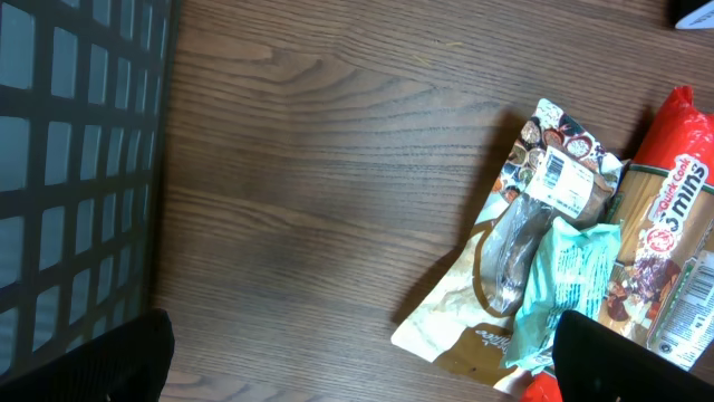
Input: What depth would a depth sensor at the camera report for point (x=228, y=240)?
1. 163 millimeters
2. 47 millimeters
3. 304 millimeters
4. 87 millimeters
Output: 3
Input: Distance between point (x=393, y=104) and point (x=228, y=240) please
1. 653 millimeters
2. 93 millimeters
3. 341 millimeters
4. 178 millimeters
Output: 4
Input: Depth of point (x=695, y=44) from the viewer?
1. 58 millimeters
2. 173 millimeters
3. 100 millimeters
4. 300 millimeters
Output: 4
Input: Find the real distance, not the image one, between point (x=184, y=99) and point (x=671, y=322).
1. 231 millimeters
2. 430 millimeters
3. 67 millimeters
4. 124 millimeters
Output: 2
